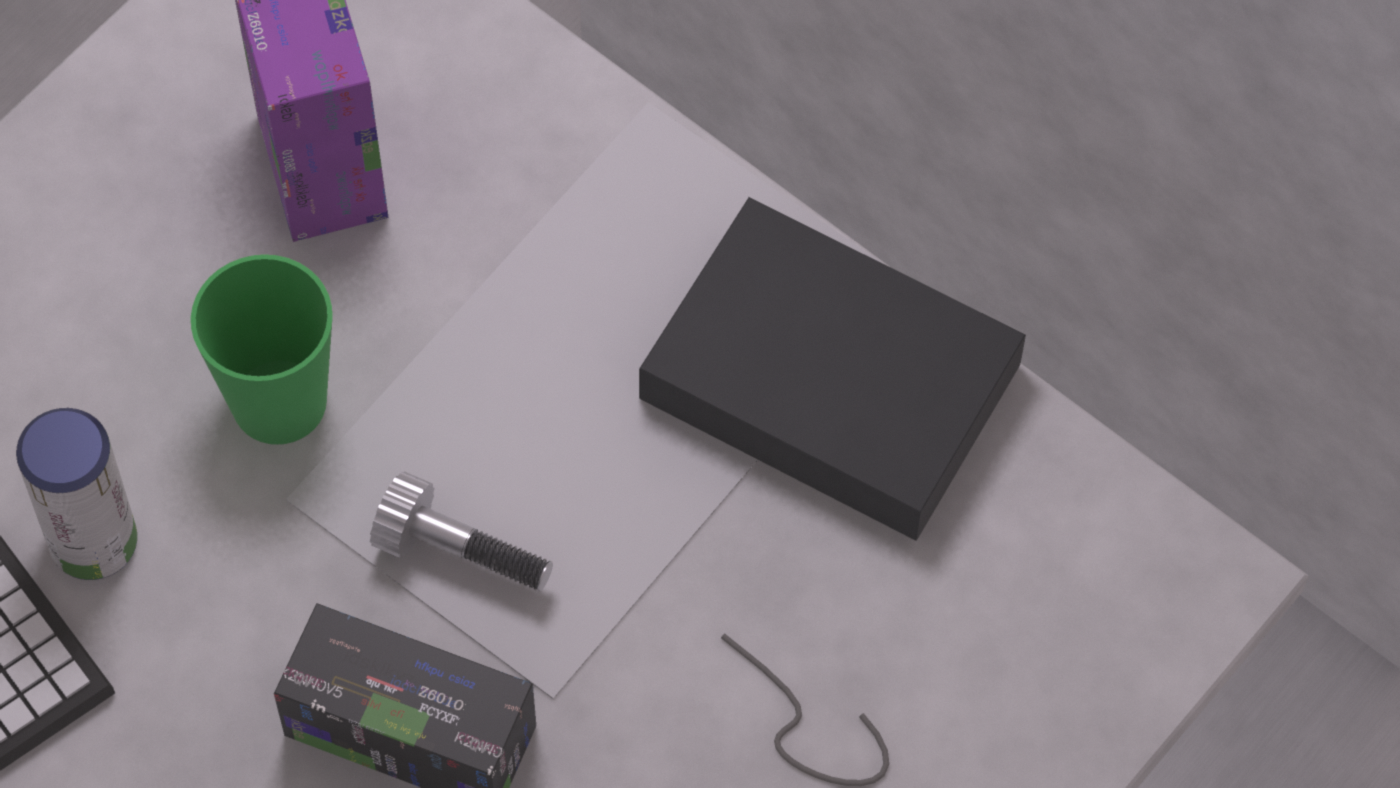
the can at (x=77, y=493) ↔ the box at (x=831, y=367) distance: 0.45 metres
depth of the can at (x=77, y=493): 2.17 metres
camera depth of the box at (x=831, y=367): 2.30 metres
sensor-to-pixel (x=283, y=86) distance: 2.24 metres
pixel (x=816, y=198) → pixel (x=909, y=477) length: 0.83 metres
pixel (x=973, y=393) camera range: 2.29 metres
